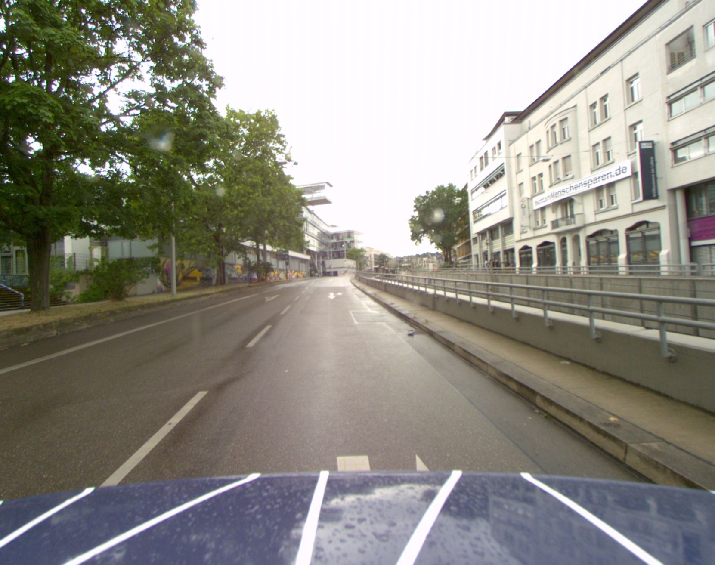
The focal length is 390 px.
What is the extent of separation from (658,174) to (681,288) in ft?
62.1

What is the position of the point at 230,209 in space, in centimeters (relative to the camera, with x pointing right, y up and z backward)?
(-816, 462, -2412)

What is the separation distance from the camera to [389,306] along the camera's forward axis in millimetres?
15028

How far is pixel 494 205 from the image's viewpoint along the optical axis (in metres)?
53.0

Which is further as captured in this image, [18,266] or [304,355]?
[18,266]

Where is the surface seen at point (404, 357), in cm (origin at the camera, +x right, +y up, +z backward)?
(82, -138, -739)

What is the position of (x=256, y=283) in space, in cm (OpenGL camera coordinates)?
(-1033, -8, -3855)

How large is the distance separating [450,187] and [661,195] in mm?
54644

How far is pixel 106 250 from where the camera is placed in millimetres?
29616

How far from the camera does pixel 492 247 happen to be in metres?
58.1

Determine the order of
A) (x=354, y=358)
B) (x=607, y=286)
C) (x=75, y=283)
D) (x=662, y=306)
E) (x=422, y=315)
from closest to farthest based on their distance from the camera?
(x=354, y=358) < (x=422, y=315) < (x=662, y=306) < (x=607, y=286) < (x=75, y=283)

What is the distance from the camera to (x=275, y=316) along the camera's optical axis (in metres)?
14.3

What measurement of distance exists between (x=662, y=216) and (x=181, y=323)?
3083 centimetres

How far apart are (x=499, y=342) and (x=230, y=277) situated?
41.9 m

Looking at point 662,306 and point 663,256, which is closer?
point 662,306

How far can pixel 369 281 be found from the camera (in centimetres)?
3112

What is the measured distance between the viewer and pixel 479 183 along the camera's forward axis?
59.2 metres

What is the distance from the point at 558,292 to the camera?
20059mm

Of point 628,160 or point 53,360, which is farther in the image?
point 628,160

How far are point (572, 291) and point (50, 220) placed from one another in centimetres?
2107

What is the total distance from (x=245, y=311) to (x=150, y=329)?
4.65 metres

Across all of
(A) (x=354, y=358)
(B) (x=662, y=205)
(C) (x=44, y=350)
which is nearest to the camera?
(A) (x=354, y=358)

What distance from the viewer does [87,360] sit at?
305 inches
